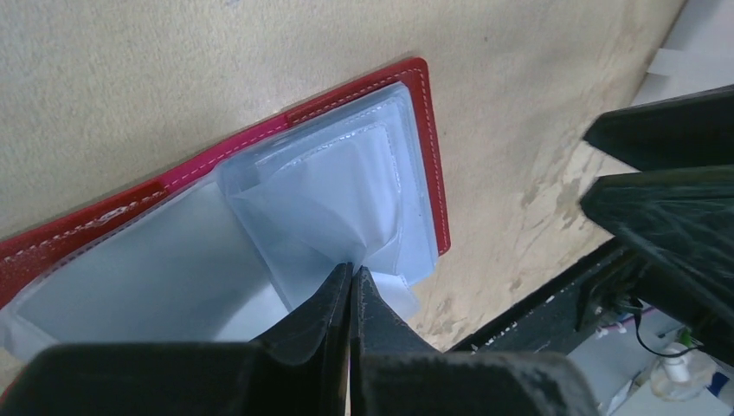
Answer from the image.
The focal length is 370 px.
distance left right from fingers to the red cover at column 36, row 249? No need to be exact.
left by 9 centimeters
